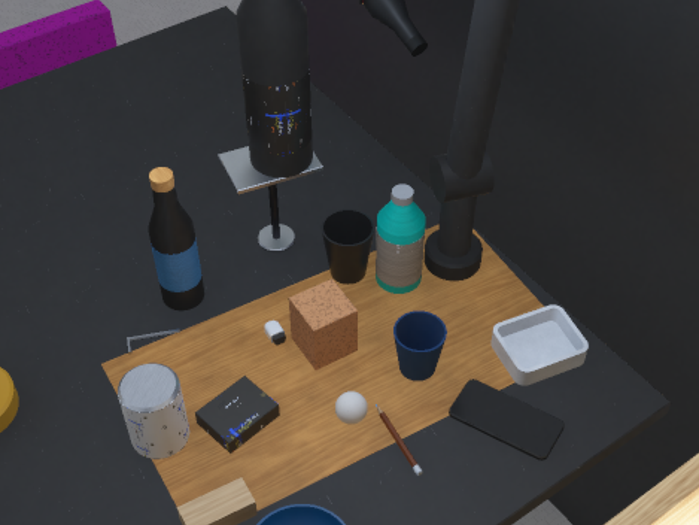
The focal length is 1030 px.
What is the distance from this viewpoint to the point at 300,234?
5.214 ft

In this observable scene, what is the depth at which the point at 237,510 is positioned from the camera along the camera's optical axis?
1.23m

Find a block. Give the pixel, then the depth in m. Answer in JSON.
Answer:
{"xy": [216, 510], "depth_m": 1.229}

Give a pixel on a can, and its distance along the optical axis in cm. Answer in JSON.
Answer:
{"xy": [154, 410], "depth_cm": 123.7}

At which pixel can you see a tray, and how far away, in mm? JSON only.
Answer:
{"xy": [538, 345], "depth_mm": 1435}

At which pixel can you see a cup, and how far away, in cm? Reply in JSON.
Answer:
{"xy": [419, 337], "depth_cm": 140.8}

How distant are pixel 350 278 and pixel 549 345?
0.990ft

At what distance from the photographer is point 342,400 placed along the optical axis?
1328 millimetres

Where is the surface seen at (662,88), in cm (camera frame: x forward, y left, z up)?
(137.8, -42.1, 23.4)

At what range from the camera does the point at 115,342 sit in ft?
4.75

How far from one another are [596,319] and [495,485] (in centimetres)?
54.0

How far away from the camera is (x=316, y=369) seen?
140.8cm

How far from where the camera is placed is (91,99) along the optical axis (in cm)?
181.4

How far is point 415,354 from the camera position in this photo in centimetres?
133.9

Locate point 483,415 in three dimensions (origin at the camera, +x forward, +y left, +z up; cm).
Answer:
(134.8, -17.7, -20.1)

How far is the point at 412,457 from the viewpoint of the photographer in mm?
1304
